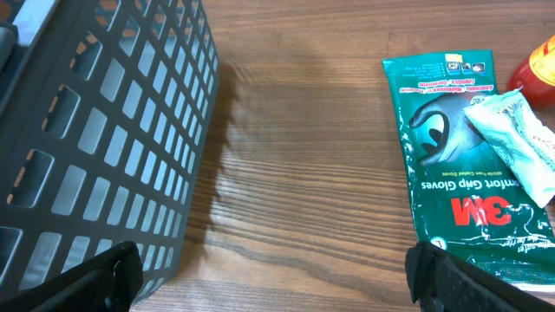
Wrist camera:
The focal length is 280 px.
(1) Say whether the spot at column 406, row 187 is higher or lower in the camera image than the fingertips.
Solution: In the camera image, the spot at column 406, row 187 appears higher than the fingertips.
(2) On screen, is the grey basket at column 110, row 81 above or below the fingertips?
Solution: In the photo, the grey basket at column 110, row 81 is above the fingertips.
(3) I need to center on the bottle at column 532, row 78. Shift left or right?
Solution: The answer is right.
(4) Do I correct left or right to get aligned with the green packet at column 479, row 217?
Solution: From what I can see, right.
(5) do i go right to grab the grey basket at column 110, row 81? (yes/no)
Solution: No
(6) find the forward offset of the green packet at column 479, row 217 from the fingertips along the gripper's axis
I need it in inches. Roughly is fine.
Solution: 7 in forward.
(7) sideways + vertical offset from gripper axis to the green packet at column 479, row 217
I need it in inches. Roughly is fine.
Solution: Move 9 in right and 5 in down.
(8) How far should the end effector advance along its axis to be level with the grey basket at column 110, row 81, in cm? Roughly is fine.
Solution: Around 11 cm to go.
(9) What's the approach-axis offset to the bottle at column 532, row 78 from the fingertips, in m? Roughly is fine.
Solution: 0.25 m.
